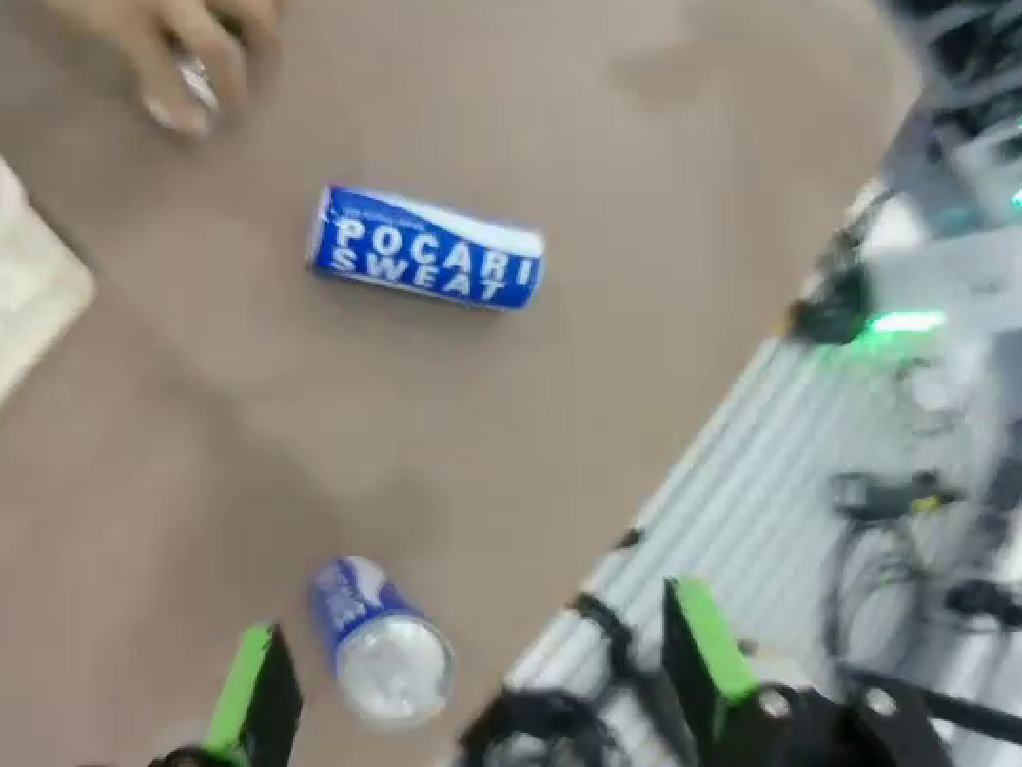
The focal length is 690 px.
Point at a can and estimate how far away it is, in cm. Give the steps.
Position in the image: (385, 240)
Endpoints: (316, 225), (543, 274)
Size in the image = sqrt((543 - 316)^2 + (274 - 225)^2) = 232 px
True size: about 13.1 cm
Distance = focal length * true size / size in the image = 690 * 13.1 / 232 = 39.0 cm
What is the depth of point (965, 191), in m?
1.895
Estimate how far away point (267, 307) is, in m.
0.394
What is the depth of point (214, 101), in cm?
38.2
